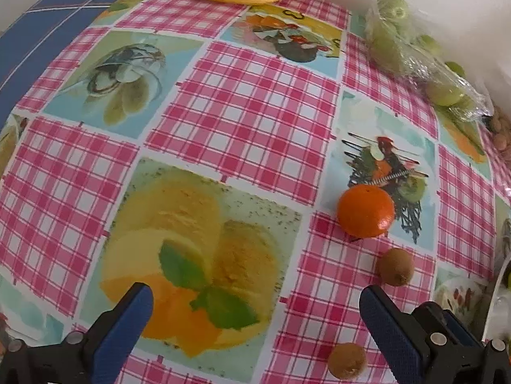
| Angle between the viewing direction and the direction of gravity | 21° |
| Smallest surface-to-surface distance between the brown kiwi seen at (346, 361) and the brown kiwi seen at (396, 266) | 5 centimetres |
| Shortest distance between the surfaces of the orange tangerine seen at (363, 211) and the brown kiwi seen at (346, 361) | 6 centimetres |
